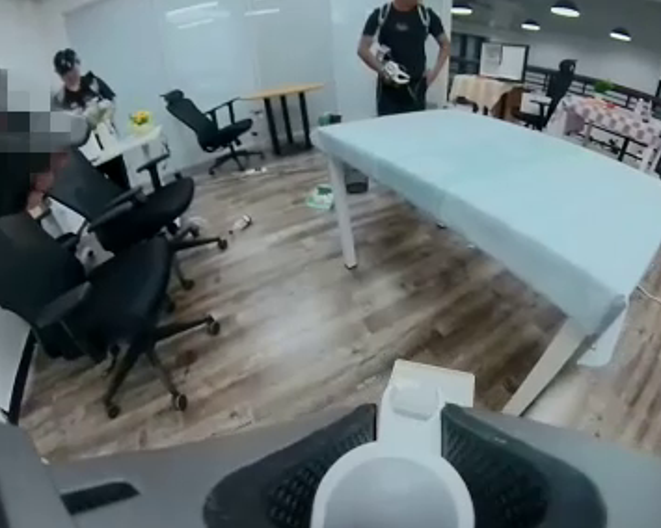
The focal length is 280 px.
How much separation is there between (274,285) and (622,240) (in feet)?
4.875

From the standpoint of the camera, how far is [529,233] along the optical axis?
422 mm

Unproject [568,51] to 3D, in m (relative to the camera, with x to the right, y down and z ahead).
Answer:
(4.698, -4.760, 3.748)

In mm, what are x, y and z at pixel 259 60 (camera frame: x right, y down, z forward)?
(-987, -2464, 3138)

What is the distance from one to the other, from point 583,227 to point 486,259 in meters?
1.077

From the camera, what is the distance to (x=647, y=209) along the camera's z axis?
41.7 centimetres

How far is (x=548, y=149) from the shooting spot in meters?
0.751

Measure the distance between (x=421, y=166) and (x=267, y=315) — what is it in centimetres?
102.6

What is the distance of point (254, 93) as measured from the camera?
10.249 feet

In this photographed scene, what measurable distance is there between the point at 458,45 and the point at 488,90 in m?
3.487

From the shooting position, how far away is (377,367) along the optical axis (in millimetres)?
1077

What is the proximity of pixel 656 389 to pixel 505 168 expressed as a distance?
1.181 metres

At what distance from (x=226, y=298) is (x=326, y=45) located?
11.656 ft

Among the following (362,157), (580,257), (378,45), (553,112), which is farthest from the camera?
(553,112)

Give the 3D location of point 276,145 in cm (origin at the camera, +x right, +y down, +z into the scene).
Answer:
(-67.9, -138.8, 330.9)

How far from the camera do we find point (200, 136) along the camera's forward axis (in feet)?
9.399

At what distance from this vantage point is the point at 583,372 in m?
0.796

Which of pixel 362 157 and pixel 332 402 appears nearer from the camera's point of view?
pixel 362 157

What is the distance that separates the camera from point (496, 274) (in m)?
1.320

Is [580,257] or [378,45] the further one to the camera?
[378,45]

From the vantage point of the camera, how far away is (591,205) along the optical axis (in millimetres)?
460

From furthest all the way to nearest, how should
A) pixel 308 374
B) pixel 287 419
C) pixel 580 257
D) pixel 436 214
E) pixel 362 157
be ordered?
pixel 308 374, pixel 287 419, pixel 362 157, pixel 436 214, pixel 580 257

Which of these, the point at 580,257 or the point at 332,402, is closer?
the point at 580,257
